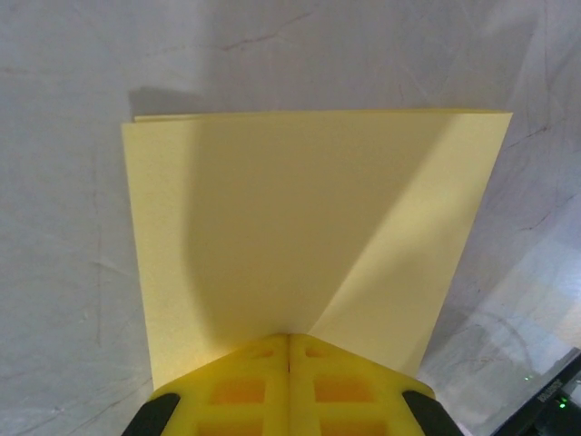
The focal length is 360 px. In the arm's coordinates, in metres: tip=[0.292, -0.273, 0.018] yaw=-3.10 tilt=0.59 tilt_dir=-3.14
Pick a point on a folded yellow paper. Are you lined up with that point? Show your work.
Folded yellow paper: at (310, 227)
Spot straight below the gripper: (285, 350)
Offset right in the image ~ 0.005 m
Offset up in the image ~ 0.037 m
Image right, in the arm's axes = (cos(yaw), sin(yaw)) = (cos(-3.10), sin(-3.10)) = (-0.999, -0.042)
Image up, in the arm's axes = (-sin(yaw), cos(yaw)) = (0.042, -0.999)
Move = offset right * image right + offset up * image up = 0.005 * (-0.999, -0.042) + 0.037 * (0.042, -0.999) = (-0.003, -0.037) m
New position = tip + move = (0.292, -0.273) + (-0.003, -0.037) = (0.289, -0.310) m
Distance to move = sqrt((-0.003)**2 + (-0.037)**2) = 0.037 m
Lined up (within 0.02 m)? 0.037 >= 0.02, so no
